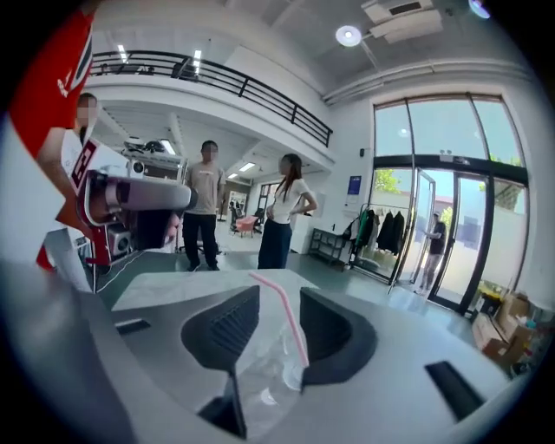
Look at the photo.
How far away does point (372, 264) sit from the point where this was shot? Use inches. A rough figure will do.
102

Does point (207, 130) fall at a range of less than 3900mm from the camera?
Yes

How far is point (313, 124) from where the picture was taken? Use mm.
2898

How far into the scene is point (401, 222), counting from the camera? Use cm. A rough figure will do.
178

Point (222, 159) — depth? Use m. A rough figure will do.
4.34

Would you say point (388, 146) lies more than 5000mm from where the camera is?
No

